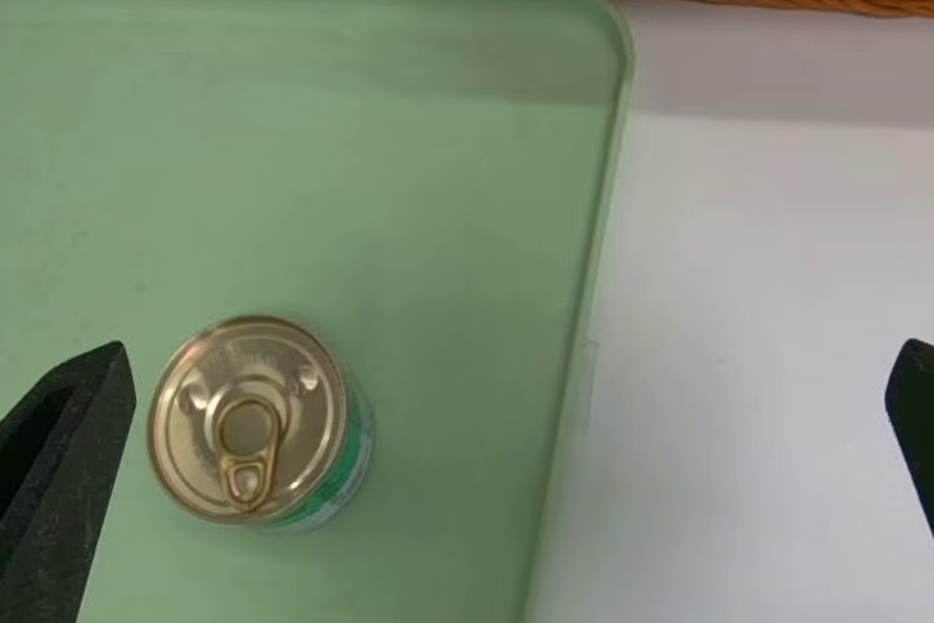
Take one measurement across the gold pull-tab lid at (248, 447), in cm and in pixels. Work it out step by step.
True size ≈ 3.7 cm
Edge pixels: (248, 395), (248, 512)
Size in pixels = 512 - 395 = 117 px
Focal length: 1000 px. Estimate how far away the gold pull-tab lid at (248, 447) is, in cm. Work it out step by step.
Depth = focal length · true size / size in pixels = 1000 · 3.7 / 117 = 31.6 cm
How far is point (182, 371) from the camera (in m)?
0.314
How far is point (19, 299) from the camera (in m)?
0.380
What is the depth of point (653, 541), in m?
0.303
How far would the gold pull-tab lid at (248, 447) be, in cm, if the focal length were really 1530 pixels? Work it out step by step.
Depth = focal length · true size / size in pixels = 1530 · 3.7 / 117 = 48.4 cm
